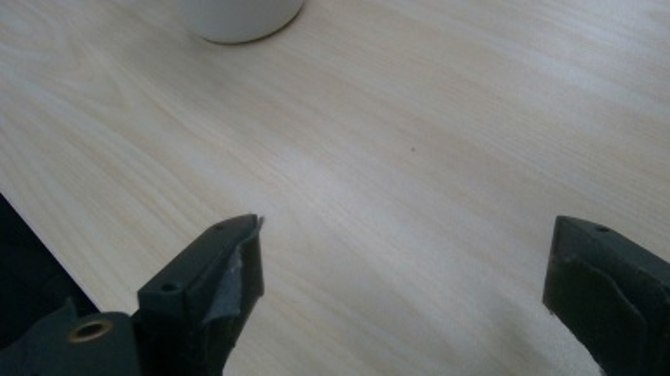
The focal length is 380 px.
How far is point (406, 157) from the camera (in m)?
0.16
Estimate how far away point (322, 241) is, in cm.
14.4
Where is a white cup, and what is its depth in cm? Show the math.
Pixel: (227, 21)
Edges: (185, 21), (288, 21)
Apparent span = 288 - 185 = 103 px
Physical span ≈ 5.5 cm
Distance from the camera = focal length × physical span / apparent span = 380 × 5.5 / 103 = 20.3 cm
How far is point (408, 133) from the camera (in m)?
0.17
